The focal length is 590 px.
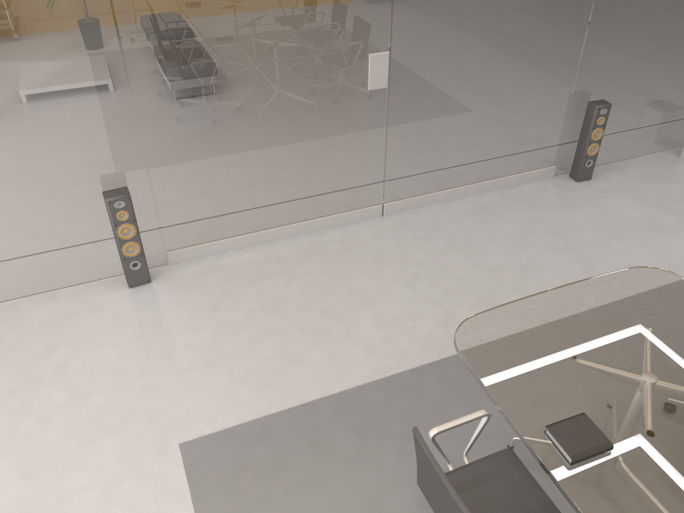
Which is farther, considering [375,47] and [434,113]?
[434,113]

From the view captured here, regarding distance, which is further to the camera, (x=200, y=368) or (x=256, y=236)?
(x=256, y=236)

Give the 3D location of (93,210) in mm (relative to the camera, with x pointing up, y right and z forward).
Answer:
(297, -1609, 3842)

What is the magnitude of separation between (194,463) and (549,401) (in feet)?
5.66

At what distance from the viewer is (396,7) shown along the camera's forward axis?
387 cm

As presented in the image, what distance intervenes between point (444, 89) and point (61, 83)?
8.42ft

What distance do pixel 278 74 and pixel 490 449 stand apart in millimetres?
2572

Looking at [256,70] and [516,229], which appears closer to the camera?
[256,70]

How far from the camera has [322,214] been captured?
180 inches

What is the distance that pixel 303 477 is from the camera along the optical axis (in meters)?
2.88

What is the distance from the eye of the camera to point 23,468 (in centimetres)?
292

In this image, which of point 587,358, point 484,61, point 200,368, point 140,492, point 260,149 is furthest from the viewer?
point 484,61

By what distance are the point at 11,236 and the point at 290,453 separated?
7.41 feet

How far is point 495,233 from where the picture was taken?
4.60 metres

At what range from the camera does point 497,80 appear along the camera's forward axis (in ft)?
14.8

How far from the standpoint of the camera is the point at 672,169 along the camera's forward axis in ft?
17.9

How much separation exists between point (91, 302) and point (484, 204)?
3.13m

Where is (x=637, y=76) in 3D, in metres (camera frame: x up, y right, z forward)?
(1.54, 2.53, 5.08)

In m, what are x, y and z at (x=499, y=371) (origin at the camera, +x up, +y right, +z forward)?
(-0.48, 0.66, 2.47)

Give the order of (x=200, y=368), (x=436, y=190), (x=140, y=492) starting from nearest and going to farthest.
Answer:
(x=140, y=492) < (x=200, y=368) < (x=436, y=190)

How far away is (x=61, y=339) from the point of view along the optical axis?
3.66 meters

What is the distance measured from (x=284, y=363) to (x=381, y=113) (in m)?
1.94

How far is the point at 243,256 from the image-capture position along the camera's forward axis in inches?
172
